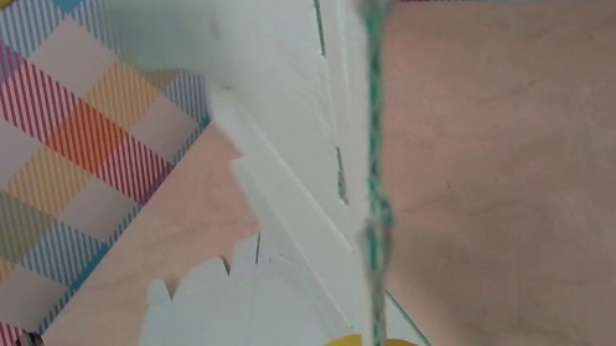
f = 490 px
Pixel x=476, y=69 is 0.0 cm above the table.
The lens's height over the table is 35.5 cm.
